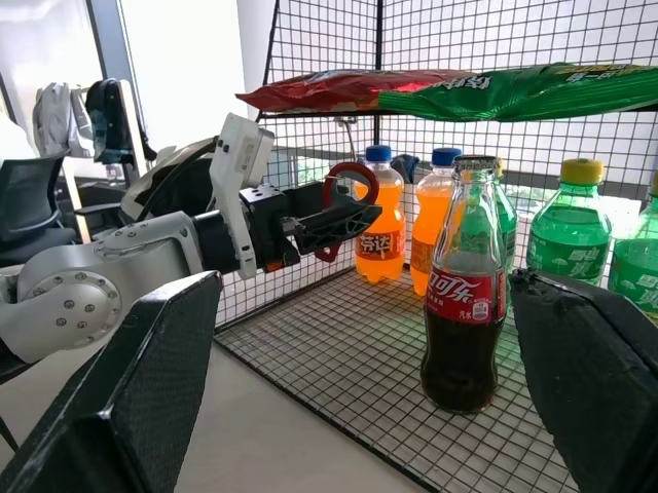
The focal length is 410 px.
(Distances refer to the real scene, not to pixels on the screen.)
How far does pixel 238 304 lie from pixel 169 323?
1.241 feet

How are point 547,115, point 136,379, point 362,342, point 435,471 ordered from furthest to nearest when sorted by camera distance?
point 362,342 → point 435,471 → point 547,115 → point 136,379

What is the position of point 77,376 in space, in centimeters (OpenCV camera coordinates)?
(-3.8, 2.0, 6.1)

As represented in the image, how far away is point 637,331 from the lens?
0.07 meters

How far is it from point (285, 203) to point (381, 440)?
17.5 centimetres

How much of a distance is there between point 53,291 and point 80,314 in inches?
0.74

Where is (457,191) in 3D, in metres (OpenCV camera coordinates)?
(0.088, -0.037, 0.270)

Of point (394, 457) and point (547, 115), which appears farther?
point (394, 457)

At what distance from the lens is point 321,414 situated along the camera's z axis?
0.29 m

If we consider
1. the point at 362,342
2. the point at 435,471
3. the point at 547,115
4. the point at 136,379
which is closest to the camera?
the point at 136,379

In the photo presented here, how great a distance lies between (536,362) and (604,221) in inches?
11.37

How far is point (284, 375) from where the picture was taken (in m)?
0.34

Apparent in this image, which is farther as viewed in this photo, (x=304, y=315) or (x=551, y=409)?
(x=304, y=315)

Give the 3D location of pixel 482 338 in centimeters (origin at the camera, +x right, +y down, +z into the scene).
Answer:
(10.4, 6.1, 26.8)

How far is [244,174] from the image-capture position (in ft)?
0.85

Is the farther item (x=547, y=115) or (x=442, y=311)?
(x=442, y=311)

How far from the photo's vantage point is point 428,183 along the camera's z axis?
1.359 feet

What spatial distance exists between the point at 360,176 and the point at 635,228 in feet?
0.69

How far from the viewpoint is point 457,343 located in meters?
0.28

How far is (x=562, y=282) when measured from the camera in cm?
8.3

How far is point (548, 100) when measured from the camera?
189 mm

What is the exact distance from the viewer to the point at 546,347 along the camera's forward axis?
81 mm
